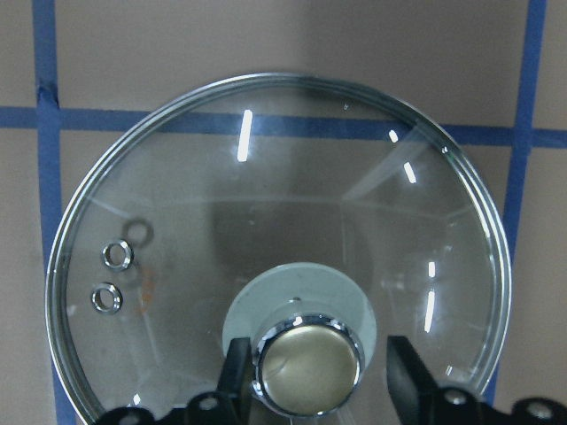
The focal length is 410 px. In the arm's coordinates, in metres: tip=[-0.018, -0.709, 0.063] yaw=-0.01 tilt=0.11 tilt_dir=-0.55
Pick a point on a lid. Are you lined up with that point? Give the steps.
Lid: at (307, 190)
Where the gripper would land: (317, 360)
Gap right in the image: about 0.005 m, ignoring height (the point only appears left of the landing spot because of the viewpoint)
Gap up in the image: about 0.061 m
Image right, in the arm's axes = (cos(yaw), sin(yaw)) = (cos(-0.01), sin(-0.01)) = (1.000, -0.010)
Image up, in the arm's axes = (-sin(yaw), cos(yaw)) = (0.010, 1.000)
Move = gap right * image right + gap up * image up = 0.005 * (1.000, -0.010) + 0.061 * (0.010, 1.000) = (0.006, 0.061) m
New position = tip + move = (-0.018, -0.709) + (0.006, 0.061) = (-0.012, -0.648) m
Distance to move = sqrt(0.006^2 + 0.061^2) = 0.061 m
Lined up (within 0.02 m)? 0.061 >= 0.02, so no
